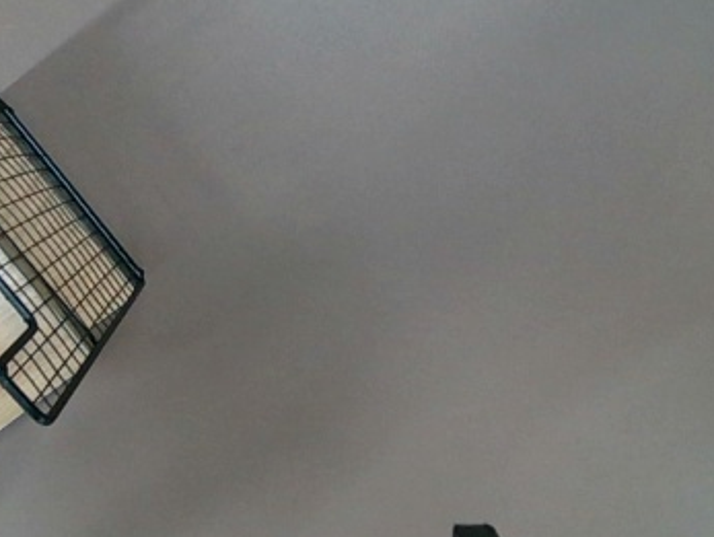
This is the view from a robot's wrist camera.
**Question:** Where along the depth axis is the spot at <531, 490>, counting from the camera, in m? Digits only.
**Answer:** 0.595

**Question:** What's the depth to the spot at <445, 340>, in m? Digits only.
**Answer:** 0.562

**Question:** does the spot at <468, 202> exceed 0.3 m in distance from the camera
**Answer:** Yes

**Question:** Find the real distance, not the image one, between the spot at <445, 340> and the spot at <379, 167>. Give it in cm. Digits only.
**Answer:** 12.9

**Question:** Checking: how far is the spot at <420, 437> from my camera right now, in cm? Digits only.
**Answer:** 57.7

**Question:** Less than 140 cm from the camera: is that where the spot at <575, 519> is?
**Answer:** Yes

